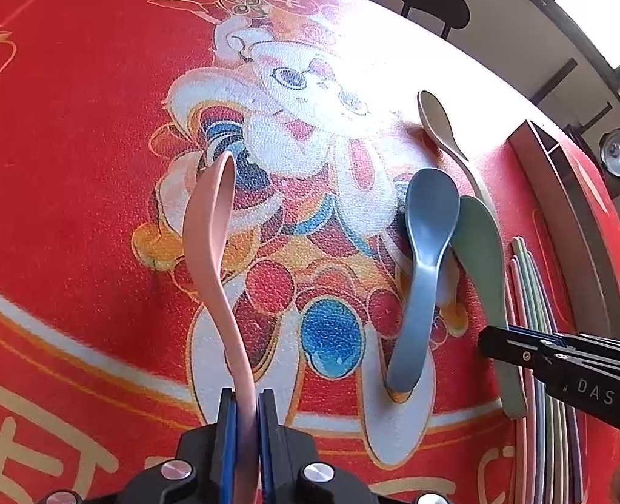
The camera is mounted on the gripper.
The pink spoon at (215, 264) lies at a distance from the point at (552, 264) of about 338 millimeters.
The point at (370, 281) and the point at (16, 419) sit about 180 millimeters from each other.
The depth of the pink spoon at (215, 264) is 121 millimeters.
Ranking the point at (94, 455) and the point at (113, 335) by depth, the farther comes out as the point at (113, 335).
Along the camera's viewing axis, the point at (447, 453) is 171 millimeters out.
